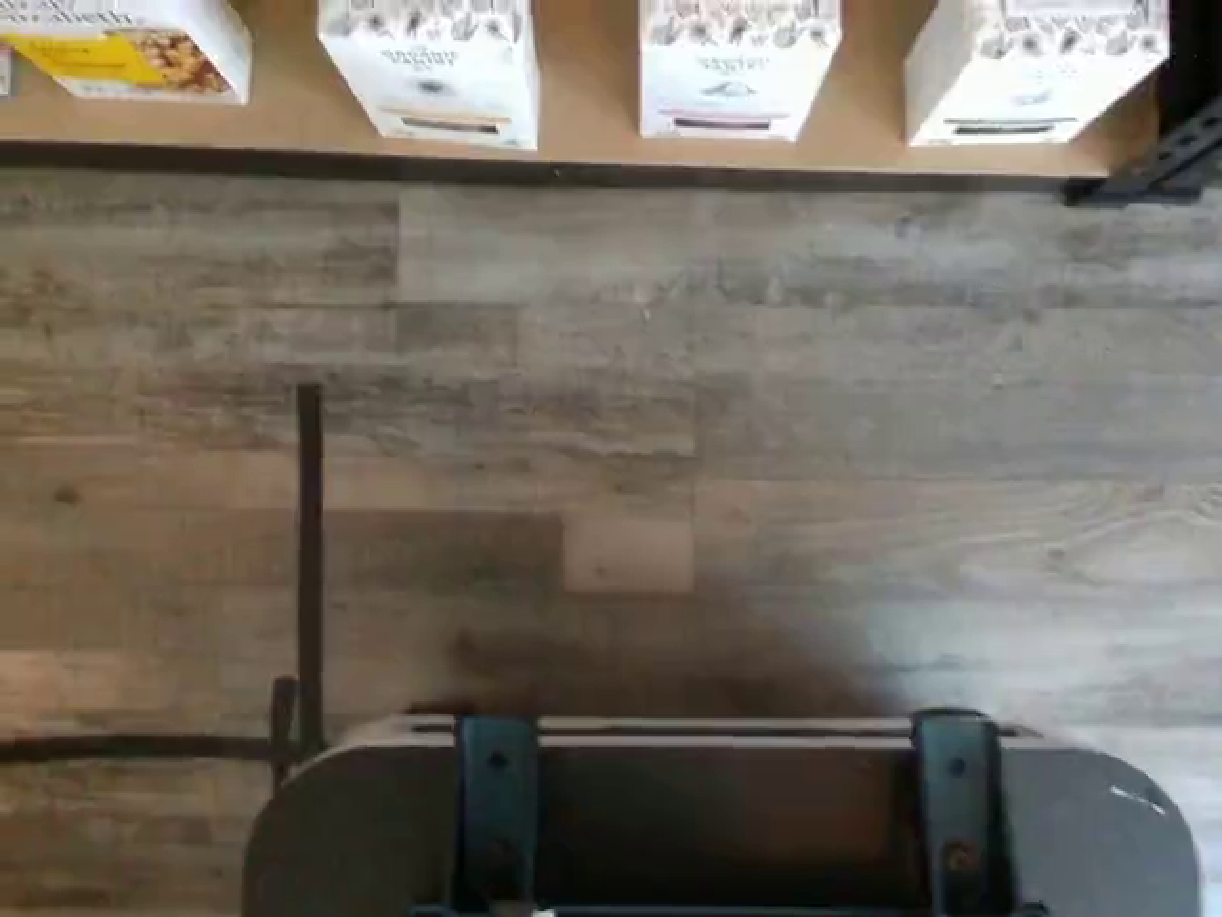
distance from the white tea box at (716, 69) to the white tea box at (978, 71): 16.3cm
